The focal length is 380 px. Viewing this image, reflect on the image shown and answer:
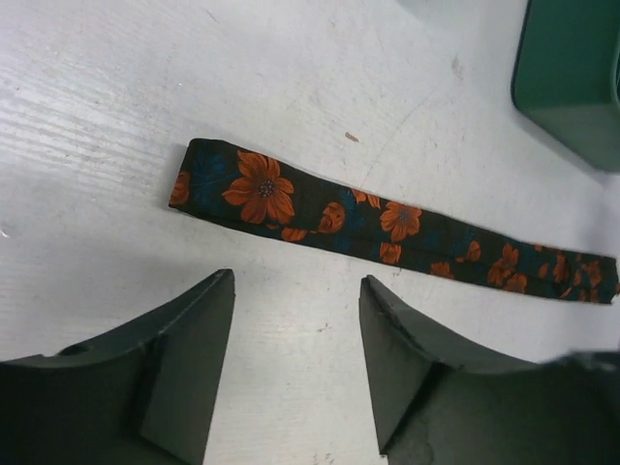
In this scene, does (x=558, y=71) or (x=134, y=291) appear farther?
(x=558, y=71)

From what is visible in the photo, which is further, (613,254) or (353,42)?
(613,254)

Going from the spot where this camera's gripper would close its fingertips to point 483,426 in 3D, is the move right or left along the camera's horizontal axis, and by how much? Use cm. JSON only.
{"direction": "right", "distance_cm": 2.8}

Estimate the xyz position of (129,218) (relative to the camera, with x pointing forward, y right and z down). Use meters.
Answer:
(0.182, -0.086, -0.009)

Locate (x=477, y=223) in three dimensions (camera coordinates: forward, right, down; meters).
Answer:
(0.357, 0.159, -0.013)

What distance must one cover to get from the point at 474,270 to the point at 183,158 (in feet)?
0.919

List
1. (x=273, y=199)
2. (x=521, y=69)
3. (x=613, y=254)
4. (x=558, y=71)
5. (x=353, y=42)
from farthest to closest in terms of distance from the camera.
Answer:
(x=613, y=254) → (x=521, y=69) → (x=558, y=71) → (x=353, y=42) → (x=273, y=199)

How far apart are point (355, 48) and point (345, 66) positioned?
0.015 meters

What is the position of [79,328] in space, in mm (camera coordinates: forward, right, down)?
(175, -106, 43)

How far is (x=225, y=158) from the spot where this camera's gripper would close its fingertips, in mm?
77

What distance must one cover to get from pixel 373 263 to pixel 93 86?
8.02 inches

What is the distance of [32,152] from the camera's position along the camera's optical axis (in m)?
0.157

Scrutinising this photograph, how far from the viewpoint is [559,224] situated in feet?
1.519

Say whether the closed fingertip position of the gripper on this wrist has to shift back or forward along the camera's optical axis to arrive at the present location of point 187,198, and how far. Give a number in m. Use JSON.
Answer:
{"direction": "forward", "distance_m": 0.034}

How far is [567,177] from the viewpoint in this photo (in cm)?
45.9

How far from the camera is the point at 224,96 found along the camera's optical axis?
20.1cm

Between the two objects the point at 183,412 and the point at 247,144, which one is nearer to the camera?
the point at 183,412

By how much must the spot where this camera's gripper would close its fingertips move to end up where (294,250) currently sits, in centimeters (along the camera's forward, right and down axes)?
(9.0, -0.4, -0.9)

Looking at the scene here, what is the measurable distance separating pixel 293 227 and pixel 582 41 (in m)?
0.293

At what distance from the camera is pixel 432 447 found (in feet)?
0.215

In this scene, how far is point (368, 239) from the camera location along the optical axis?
268mm

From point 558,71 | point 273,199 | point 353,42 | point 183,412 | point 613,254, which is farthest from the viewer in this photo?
point 613,254

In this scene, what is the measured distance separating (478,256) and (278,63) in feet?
0.792

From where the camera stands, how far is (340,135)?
249 mm

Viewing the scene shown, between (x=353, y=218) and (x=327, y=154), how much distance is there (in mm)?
45

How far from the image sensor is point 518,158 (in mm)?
386

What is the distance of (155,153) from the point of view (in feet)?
0.607
